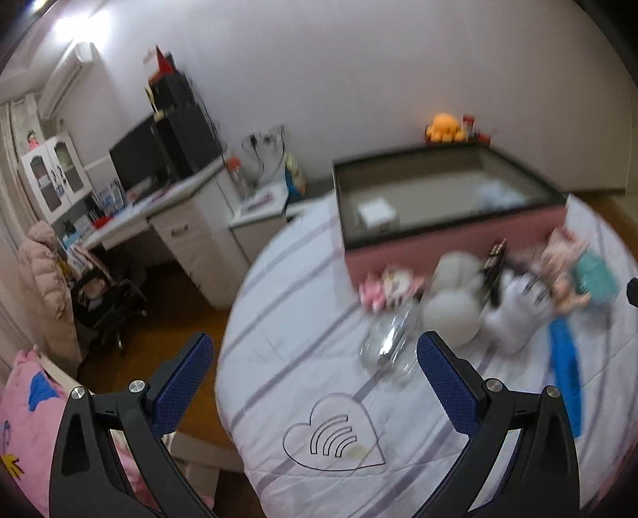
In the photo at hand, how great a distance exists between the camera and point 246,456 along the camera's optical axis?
0.137 m

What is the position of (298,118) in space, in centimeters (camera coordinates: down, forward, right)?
(-76.6, 114.9, -8.1)

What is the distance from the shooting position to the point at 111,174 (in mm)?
1384

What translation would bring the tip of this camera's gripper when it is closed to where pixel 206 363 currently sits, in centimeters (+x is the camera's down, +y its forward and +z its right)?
(1.0, -3.6, -4.7)

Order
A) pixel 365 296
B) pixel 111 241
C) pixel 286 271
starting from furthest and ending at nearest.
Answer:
pixel 111 241 → pixel 286 271 → pixel 365 296

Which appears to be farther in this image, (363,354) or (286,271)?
(286,271)

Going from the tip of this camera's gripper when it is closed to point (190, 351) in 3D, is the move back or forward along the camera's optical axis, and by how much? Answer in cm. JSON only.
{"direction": "back", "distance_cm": 4.5}

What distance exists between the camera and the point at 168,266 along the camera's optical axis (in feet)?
6.703

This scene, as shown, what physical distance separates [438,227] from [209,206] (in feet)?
3.438

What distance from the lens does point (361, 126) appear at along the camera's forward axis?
45.26 inches

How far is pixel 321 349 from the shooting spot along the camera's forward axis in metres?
0.197

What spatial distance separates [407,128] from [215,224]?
3.649 ft

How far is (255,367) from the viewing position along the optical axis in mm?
199

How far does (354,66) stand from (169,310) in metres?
1.903

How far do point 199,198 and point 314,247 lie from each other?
2.855 feet

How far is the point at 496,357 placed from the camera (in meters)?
0.138

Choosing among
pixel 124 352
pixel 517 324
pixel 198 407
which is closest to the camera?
pixel 517 324

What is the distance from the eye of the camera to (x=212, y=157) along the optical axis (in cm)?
115.0

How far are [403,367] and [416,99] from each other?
1.347 m

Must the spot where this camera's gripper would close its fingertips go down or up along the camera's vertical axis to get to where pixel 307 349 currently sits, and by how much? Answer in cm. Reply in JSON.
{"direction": "down", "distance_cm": 4.0}

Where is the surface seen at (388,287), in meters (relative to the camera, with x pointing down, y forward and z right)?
(0.021, 0.202, 0.064)

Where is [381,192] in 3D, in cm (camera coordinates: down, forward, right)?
(-11.2, 37.2, 10.8)

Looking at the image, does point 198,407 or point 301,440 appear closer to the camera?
point 301,440

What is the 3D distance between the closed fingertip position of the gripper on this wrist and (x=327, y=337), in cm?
8.1

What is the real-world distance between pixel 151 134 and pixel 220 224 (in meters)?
0.737

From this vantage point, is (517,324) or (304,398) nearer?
(517,324)

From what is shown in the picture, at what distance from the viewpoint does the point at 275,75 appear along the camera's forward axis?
0.988 meters
